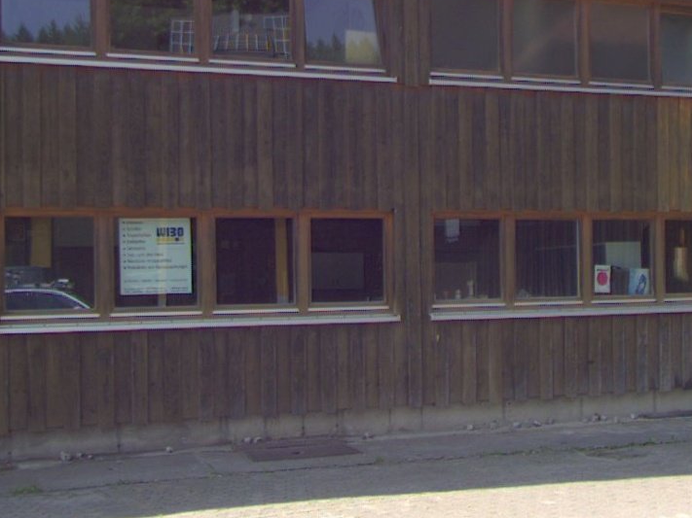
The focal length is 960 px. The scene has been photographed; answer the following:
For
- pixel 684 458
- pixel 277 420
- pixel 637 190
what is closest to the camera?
pixel 684 458

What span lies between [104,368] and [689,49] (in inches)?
318

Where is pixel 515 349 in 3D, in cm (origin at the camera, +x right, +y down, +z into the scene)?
(185, 95, 1056)

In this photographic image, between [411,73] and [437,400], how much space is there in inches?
133

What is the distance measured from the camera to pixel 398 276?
1008 centimetres

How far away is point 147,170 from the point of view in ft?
30.1

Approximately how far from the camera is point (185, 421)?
9355 mm

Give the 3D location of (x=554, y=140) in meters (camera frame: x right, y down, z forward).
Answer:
(2.31, -1.27, 10.78)

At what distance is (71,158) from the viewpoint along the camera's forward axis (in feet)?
29.3

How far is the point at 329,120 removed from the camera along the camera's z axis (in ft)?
32.2

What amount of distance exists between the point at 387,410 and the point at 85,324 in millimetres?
3284

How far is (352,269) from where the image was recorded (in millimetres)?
14522

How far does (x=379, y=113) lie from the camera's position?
10.0m

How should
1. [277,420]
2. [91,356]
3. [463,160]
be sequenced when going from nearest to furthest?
[91,356], [277,420], [463,160]

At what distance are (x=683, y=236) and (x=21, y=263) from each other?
8070 millimetres

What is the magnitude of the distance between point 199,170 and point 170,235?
27.0 inches

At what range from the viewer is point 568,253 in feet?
36.0

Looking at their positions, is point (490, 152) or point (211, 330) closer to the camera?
point (211, 330)

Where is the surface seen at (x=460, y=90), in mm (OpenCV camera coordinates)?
(1227, -1737, 10377)

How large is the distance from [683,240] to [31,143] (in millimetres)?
8053

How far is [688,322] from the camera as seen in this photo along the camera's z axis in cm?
1142

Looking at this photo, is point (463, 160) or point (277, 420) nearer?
point (277, 420)

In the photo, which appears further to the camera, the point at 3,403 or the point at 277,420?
the point at 277,420
